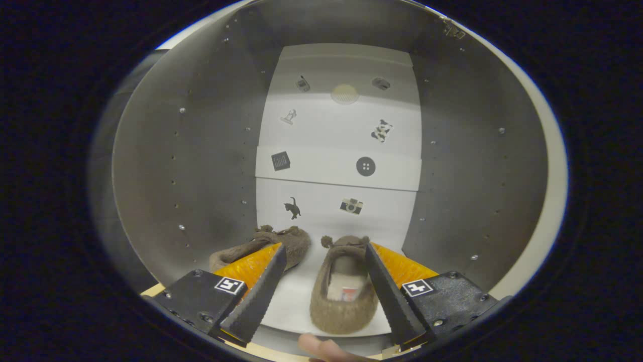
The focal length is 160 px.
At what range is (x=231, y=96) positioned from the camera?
195 millimetres

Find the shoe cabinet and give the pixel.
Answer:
(166,166)

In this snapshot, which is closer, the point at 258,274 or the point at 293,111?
the point at 258,274

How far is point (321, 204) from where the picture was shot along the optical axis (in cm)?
30.7

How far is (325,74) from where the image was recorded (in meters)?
0.283

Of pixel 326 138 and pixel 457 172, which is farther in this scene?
pixel 326 138

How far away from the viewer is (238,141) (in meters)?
0.247

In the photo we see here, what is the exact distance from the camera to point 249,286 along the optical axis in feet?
0.235

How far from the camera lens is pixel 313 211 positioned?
310 mm

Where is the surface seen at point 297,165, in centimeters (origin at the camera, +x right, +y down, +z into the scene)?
(-5.5, -3.7, 30.5)

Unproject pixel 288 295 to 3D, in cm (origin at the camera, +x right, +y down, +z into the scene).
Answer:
(-5.1, 17.5, 16.0)

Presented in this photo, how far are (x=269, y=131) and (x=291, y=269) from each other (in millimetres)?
302

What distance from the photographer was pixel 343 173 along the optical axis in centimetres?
29.8

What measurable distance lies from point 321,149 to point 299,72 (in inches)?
9.00

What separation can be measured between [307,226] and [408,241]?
0.702 feet

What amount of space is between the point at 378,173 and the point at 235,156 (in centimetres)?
26.1

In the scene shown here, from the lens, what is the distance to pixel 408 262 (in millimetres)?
99

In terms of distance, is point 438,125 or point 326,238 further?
point 326,238
